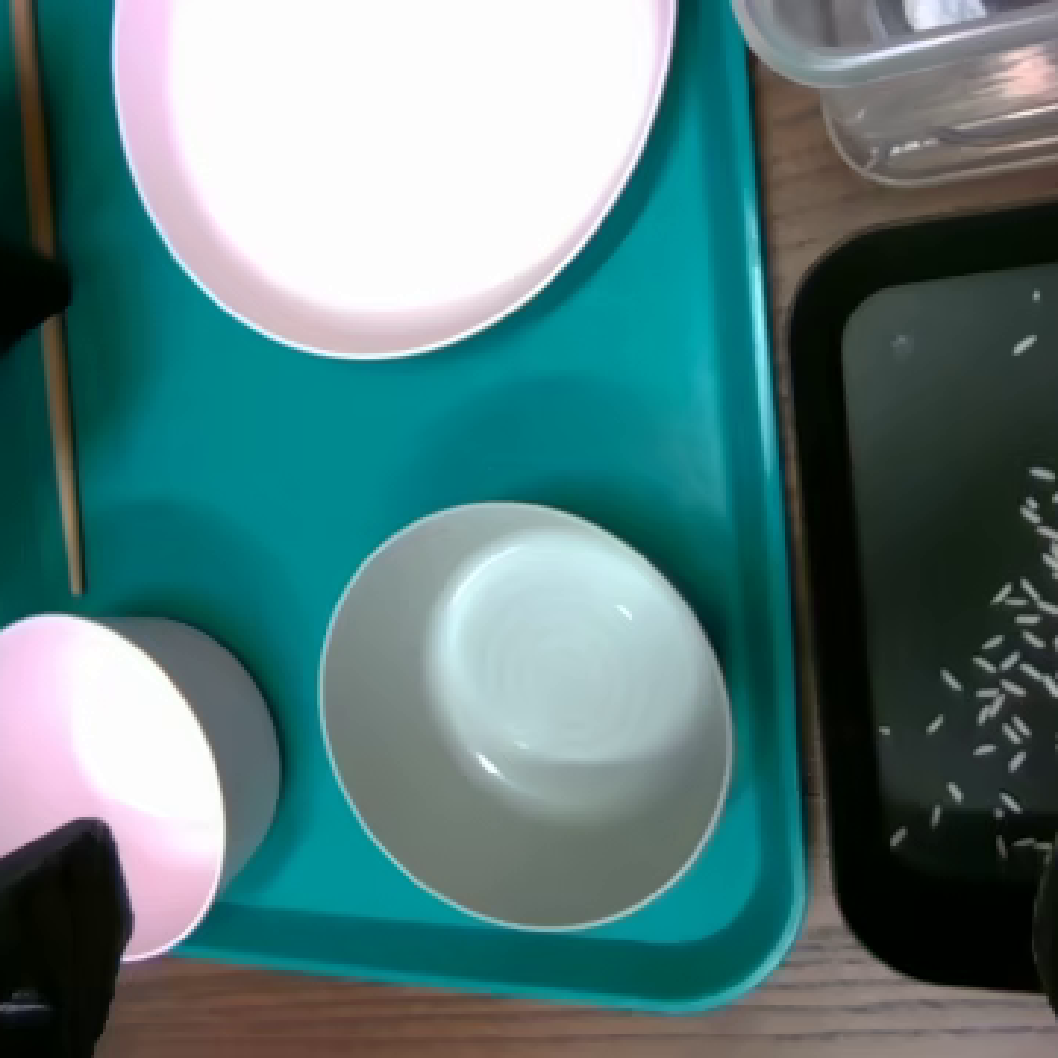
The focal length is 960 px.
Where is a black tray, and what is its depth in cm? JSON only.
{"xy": [933, 900], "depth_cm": 27.2}
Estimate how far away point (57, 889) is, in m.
0.08
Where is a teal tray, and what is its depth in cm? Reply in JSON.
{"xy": [268, 454], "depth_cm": 33.2}
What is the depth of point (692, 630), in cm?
27.7
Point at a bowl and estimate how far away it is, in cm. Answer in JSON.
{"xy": [530, 736], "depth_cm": 30.7}
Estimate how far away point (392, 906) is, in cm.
33.9
